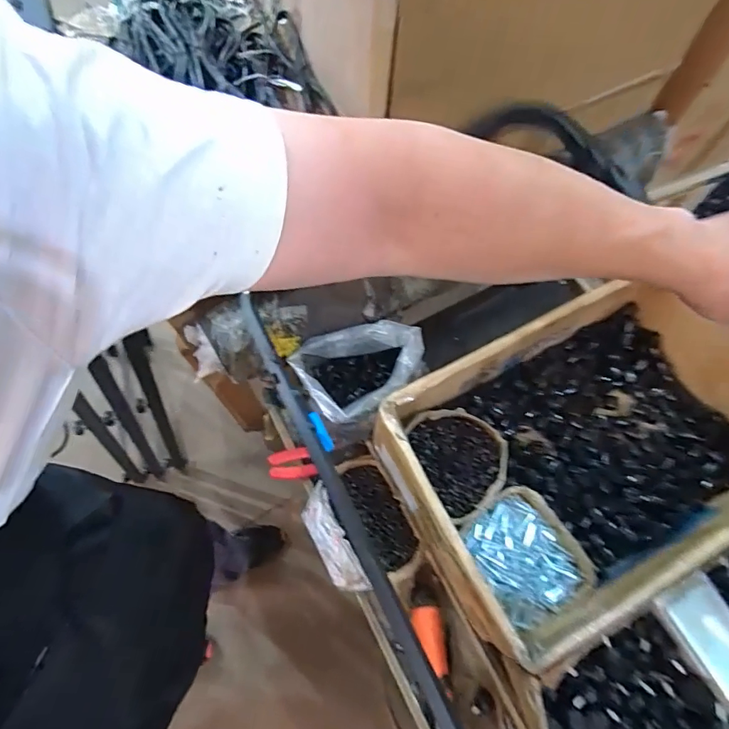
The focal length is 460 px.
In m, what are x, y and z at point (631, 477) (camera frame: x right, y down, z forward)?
(0.409, 0.174, 0.704)

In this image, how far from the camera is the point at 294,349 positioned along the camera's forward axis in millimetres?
676

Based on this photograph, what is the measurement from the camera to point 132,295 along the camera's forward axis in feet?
0.672

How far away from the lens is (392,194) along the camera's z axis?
26.5 cm

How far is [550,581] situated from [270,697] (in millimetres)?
939

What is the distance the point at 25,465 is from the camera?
253mm

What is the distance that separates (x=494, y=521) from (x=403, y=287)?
0.360 metres

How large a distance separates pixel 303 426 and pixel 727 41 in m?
0.846

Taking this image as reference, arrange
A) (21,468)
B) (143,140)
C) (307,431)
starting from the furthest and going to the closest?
(307,431)
(21,468)
(143,140)

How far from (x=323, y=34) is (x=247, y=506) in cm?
118.1

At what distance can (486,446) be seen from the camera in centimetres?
69.1

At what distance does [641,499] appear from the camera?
68.5cm

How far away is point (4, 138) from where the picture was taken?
0.473ft

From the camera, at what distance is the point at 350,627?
1.202 m

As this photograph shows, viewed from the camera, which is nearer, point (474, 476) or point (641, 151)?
point (474, 476)

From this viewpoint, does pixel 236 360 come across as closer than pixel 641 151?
Yes

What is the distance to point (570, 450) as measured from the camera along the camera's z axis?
748 millimetres

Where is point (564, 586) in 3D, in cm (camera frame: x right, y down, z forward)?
(26.9, 29.8, 61.4)

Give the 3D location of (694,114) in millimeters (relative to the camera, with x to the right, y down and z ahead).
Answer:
(576, -435, 804)

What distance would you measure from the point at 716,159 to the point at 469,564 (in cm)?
103.2

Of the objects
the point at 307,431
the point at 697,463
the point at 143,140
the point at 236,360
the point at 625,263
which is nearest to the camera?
the point at 143,140

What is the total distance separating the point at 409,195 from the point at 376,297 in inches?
15.85
